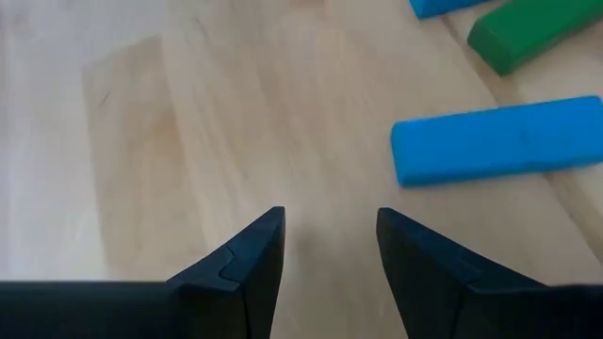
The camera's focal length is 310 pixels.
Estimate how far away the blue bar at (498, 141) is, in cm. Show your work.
True span ≈ 2.6 cm
Edges: (494, 109), (503, 175)
Span in the image = √((503 - 494)² + (175 - 109)²) = 67 px
Distance from the camera = focal length × true span / span in the image = 310 × 2.6 / 67 = 12.0 cm
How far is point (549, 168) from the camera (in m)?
0.12
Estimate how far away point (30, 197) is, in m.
0.15
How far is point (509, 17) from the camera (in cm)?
12.9
